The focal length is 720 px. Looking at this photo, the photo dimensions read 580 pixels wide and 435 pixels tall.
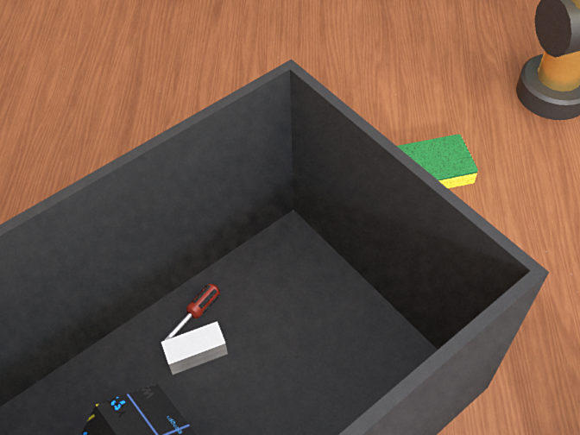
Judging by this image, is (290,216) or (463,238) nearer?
(463,238)

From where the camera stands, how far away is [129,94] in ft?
3.108

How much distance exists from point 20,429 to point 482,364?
43.3 centimetres

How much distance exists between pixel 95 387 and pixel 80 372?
24mm

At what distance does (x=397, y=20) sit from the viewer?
3.368 feet

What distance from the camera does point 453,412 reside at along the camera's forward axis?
658 millimetres

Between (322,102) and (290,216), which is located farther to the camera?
(290,216)

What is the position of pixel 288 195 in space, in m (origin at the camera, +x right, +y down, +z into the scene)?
(-0.001, -0.025, 0.801)

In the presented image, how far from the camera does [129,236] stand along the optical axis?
2.161 ft

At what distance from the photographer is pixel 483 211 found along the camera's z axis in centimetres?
82.6

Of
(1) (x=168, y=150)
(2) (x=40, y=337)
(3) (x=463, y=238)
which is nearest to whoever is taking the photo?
(3) (x=463, y=238)

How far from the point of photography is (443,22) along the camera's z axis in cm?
102.2

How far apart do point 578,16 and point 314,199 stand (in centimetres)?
36.2

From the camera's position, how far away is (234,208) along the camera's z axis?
744 millimetres

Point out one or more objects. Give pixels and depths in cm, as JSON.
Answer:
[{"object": "screwdriver", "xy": [198, 305], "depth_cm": 73.9}, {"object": "block", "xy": [194, 348], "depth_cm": 70.3}]

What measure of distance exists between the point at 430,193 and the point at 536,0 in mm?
613

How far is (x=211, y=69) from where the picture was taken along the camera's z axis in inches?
38.29

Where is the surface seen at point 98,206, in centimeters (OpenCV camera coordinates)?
(-16.0, -0.9, 60.4)
